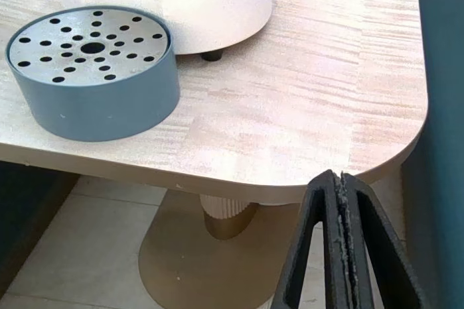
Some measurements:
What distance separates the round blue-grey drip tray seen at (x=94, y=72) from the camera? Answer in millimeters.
approximately 304mm
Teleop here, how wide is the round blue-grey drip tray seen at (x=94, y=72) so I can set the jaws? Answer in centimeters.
approximately 11.2cm
